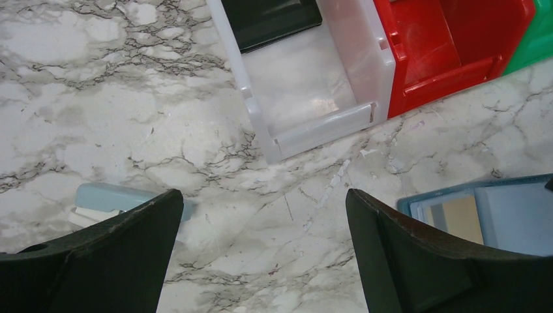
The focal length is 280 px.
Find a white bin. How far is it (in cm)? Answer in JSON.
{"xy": [315, 78], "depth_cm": 28.9}
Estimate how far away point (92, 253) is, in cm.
7.5
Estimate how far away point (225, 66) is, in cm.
28.6
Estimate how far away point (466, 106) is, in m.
0.300
